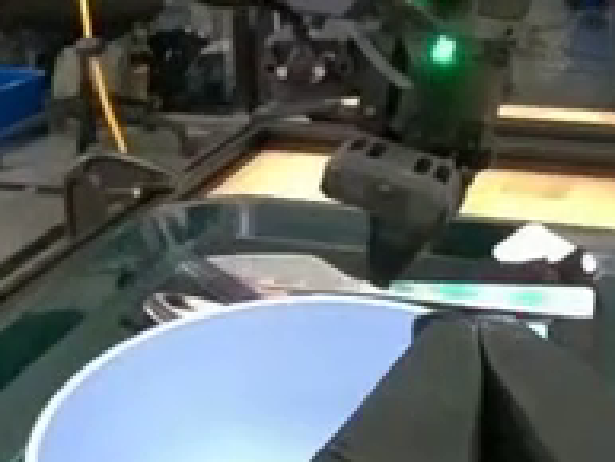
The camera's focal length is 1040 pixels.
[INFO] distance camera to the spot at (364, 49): 0.442 metres
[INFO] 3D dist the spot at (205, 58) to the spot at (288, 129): 2.873 metres
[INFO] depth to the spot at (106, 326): 0.525 metres
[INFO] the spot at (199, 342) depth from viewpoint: 0.356 metres
